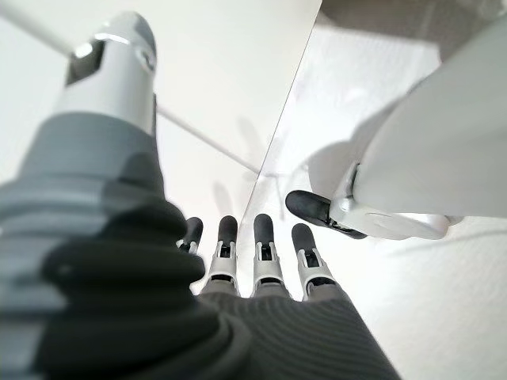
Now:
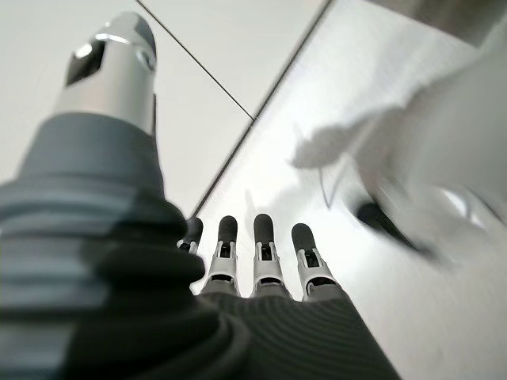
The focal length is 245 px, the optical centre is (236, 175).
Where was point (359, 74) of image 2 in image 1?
[353, 94]
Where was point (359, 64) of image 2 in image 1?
[350, 83]
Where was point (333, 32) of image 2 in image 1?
[312, 57]
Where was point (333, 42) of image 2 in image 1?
[315, 67]
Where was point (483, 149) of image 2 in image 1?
out of view
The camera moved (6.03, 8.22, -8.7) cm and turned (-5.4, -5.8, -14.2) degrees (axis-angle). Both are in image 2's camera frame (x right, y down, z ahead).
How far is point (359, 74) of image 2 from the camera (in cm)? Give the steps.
Match in image 1: (353, 94)
Lens distortion: small
Corrected for the turn = (353, 94) rotated by (5.4, 5.8, 14.2) degrees = (411, 100)
Shift in x = 411 - 359 = 52 px
Pixels from centre = 411 - 236 = 175 px
Depth = (focal length × move right - pixels from centre × move ahead) / shift = (245 × 6.03 - 175 × (-8.7)) / 52 = (1477.35 - (-1522.5)) / 52 = 2999.85 / 52 = 57.7 cm
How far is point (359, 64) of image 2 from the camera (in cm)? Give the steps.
Match in image 1: (350, 83)
Lens distortion: small
Corrected for the turn = (350, 83) rotated by (5.4, 5.8, 14.2) degrees = (411, 87)
Shift in x = 411 - 359 = 52 px
Pixels from centre = 411 - 236 = 175 px
Depth = (focal length × move right - pixels from centre × move ahead) / shift = (245 × 6.03 - 175 × (-8.7)) / 52 = (1477.35 - (-1522.5)) / 52 = 2999.85 / 52 = 57.7 cm
